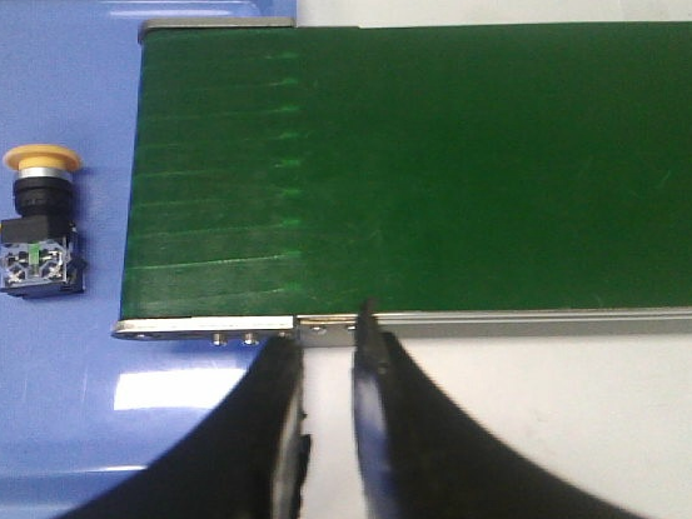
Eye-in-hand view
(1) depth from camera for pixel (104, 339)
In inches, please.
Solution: about 12.7 in
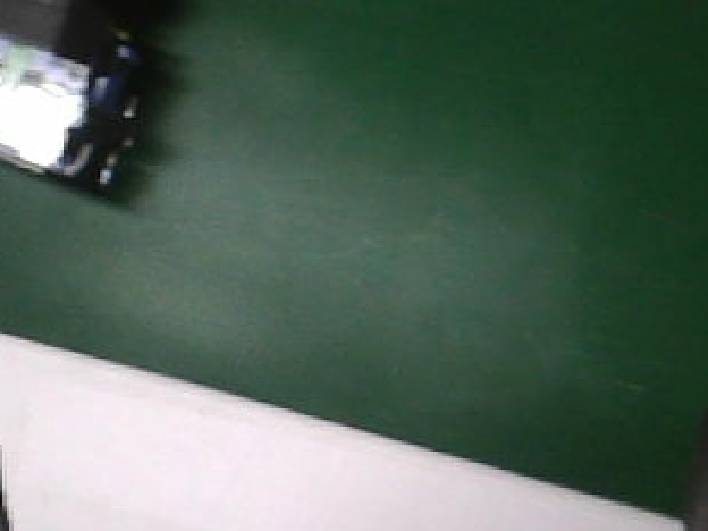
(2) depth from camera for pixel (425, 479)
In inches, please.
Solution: about 10.3 in
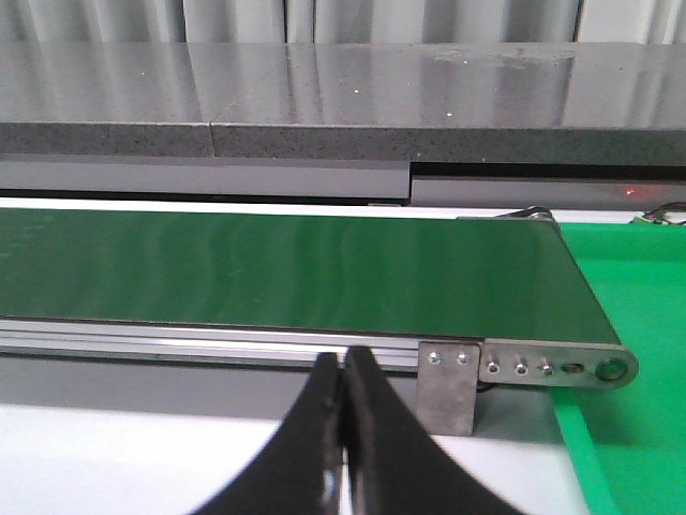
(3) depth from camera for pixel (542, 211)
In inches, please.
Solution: about 16.9 in
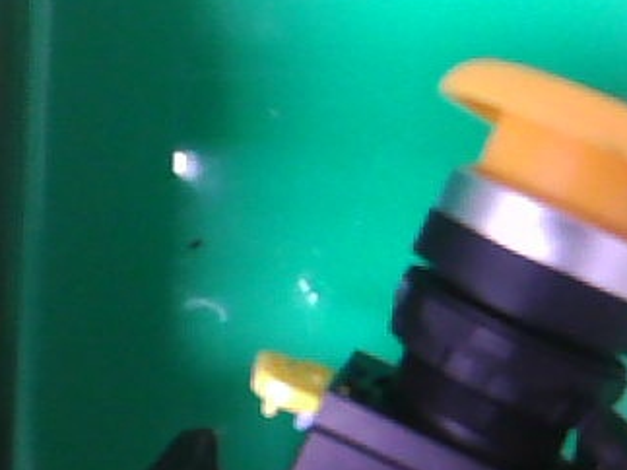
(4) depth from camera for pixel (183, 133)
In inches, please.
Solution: about 5.8 in
